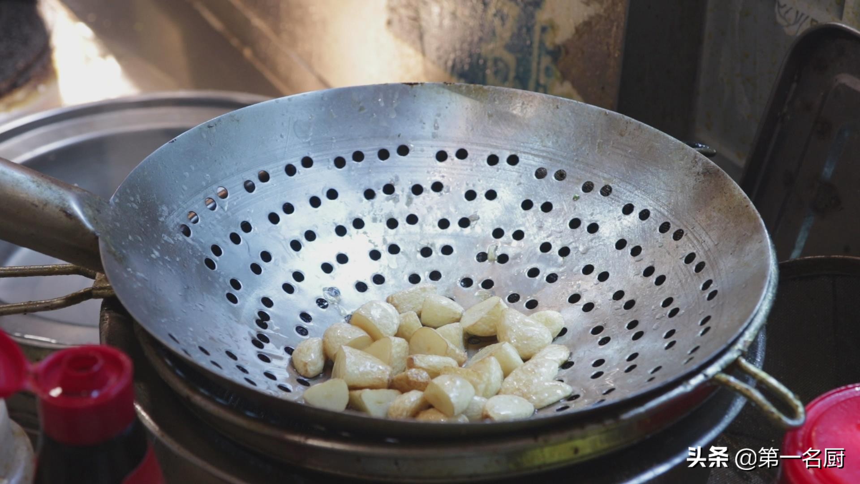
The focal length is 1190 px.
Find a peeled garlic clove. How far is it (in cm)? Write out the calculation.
Position in the image: (360, 369)
Edge pixels: (334, 360), (388, 379)
Size in pixels = √((388 − 334)² + (379 − 360)²) = 57 px
Real size ≈ 2.3 cm
Distance from the camera = focal length × real size ÷ size in pixels = 1190 × 2.3 ÷ 57 = 48.0 cm
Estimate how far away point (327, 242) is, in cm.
54.6
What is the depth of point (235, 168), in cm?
52.6
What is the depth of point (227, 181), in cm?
52.3
